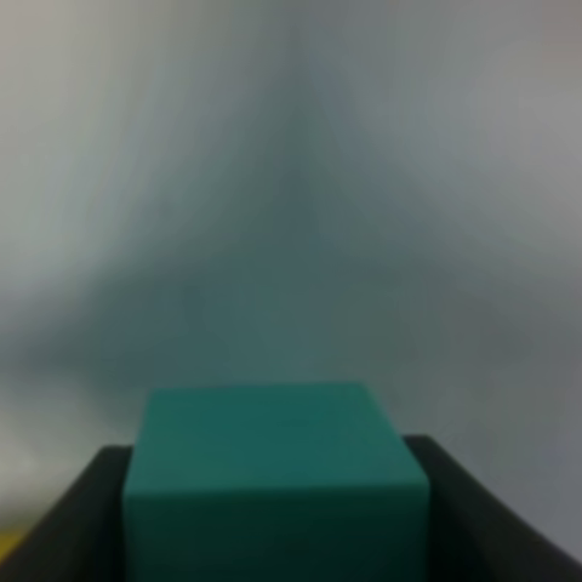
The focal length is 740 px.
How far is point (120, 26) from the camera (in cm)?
15.3
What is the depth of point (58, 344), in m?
0.16
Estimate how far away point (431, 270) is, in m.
0.16
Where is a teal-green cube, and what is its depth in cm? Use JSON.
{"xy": [273, 484], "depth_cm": 10.6}
